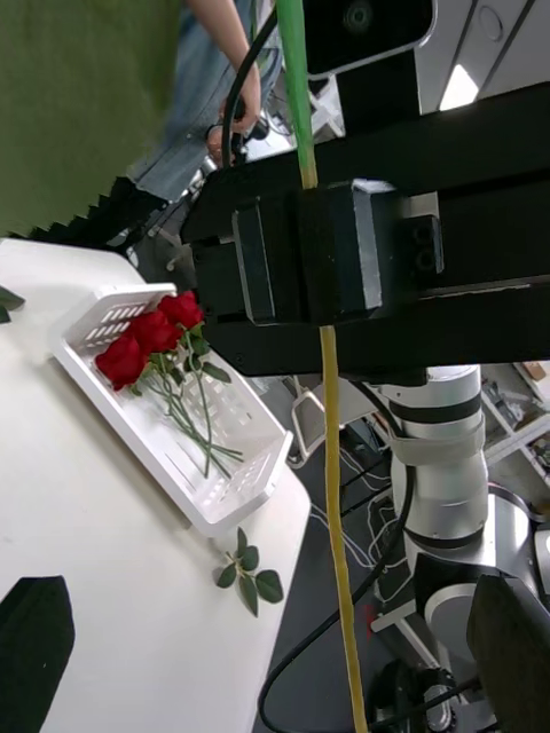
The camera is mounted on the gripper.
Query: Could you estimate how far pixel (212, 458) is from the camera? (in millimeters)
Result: roughly 773 mm
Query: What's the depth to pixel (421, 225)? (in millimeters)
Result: roughly 117 mm
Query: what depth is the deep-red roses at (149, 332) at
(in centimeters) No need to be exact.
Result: roughly 70 cm
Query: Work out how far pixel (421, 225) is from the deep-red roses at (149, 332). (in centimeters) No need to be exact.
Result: roughly 63 cm
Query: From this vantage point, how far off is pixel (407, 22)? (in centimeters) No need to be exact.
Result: roughly 13 cm
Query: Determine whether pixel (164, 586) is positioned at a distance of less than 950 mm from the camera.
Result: yes
